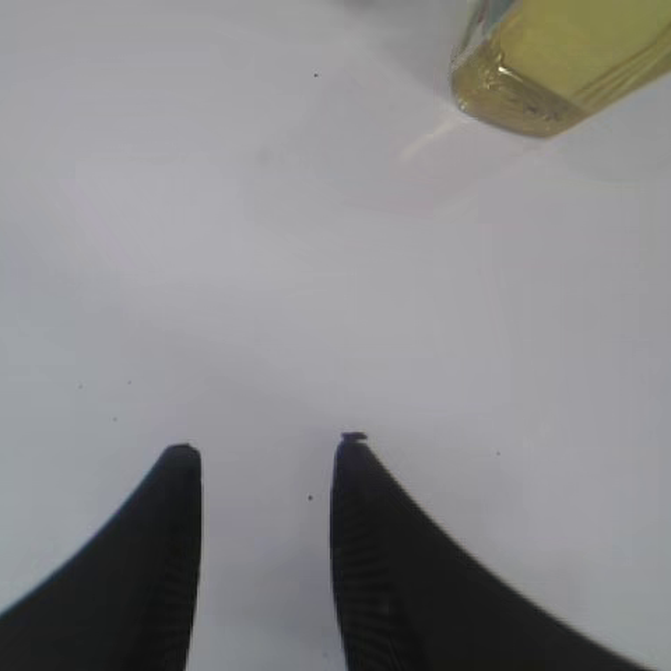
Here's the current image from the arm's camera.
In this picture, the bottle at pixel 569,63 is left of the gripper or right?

right

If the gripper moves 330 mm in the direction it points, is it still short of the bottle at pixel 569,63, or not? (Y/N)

N

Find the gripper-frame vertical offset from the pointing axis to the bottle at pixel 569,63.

up 67 mm

